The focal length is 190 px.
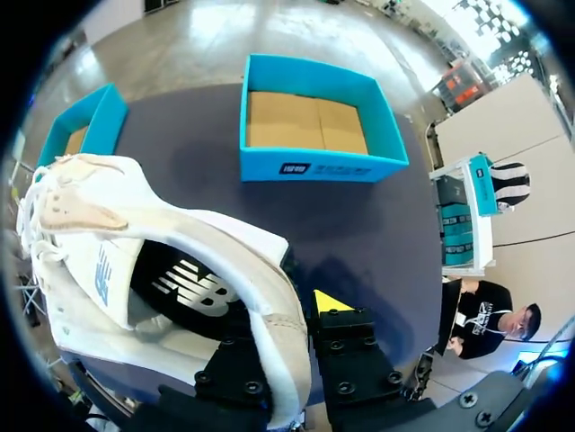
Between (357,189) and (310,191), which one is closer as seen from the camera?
(310,191)

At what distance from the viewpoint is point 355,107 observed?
54.1 cm

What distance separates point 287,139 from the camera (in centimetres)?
45.0

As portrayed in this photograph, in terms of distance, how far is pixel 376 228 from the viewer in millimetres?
490

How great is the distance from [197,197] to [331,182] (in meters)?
0.328

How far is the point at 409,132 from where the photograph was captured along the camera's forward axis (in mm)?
617

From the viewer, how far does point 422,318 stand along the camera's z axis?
0.504 meters

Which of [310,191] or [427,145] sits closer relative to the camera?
[310,191]

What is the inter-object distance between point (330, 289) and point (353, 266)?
0.272 ft

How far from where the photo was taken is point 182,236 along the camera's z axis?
0.211 ft

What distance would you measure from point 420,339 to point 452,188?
1.192 metres

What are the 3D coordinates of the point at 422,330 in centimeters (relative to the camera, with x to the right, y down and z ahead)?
(44.8, 40.0, 49.8)

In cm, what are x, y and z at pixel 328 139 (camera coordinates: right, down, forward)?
(7.8, -22.4, 48.5)

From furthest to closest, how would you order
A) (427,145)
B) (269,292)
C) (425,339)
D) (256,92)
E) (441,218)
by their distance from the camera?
(427,145) > (441,218) > (425,339) > (256,92) > (269,292)

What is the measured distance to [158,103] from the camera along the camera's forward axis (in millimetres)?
364

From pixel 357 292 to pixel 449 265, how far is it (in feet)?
3.970

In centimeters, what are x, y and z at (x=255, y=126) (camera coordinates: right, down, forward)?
(-11.4, -24.3, 43.3)

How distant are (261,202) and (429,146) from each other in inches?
98.70

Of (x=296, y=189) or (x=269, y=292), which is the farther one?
(x=296, y=189)

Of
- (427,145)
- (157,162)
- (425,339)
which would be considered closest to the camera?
(157,162)

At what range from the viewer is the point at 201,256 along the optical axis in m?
0.065

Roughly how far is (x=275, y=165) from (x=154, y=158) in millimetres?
322

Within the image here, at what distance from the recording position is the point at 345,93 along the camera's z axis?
1.573ft
